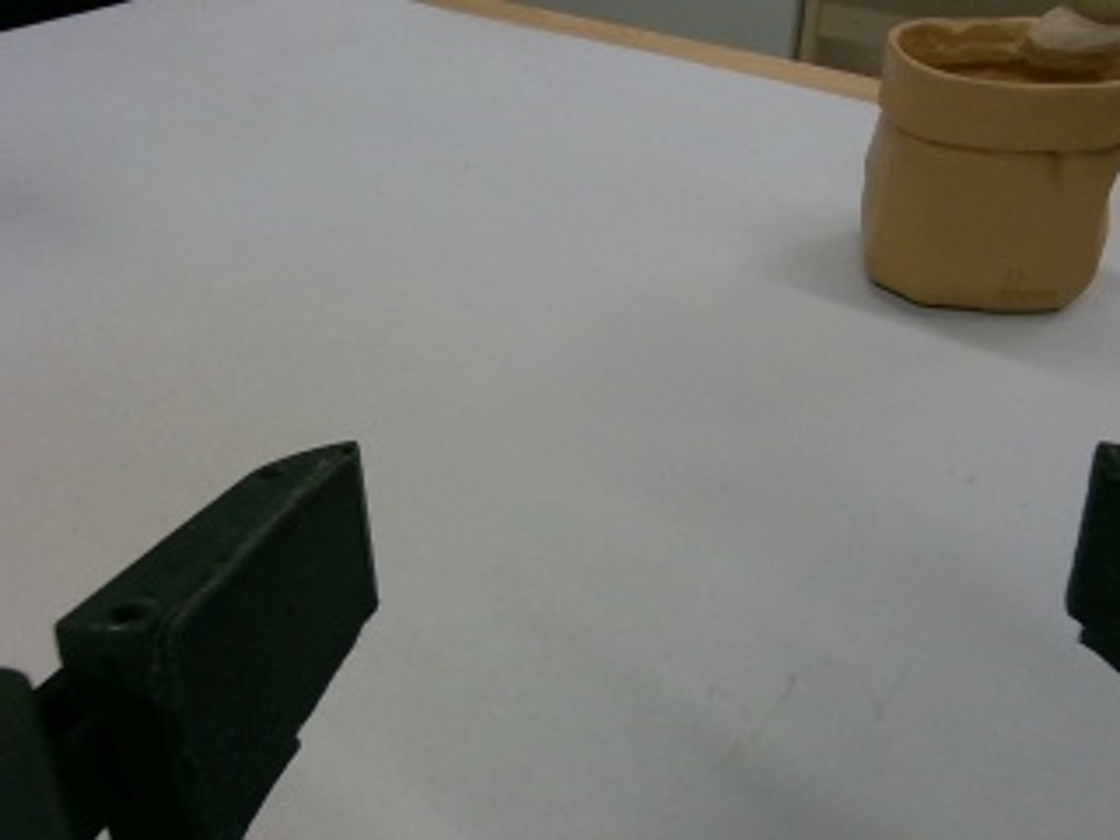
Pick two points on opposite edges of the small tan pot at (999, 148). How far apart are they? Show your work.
Physical size ~ 7.1 cm
Edges: (873, 142), (1111, 185)
Size in pixels = sqrt((1111 - 873)**2 + (185 - 142)**2) = 242 px
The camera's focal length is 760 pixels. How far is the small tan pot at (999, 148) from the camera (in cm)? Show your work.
Distance from the camera = focal length * physical size / size in pixels = 760 * 7.1 / 242 = 22.3 cm
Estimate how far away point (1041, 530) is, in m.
0.189
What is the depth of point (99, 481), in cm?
20.2
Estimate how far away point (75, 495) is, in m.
0.198
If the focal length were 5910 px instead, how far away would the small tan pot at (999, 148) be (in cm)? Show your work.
Distance from the camera = focal length * physical size / size in pixels = 5910 * 7.1 / 242 = 173.4 cm
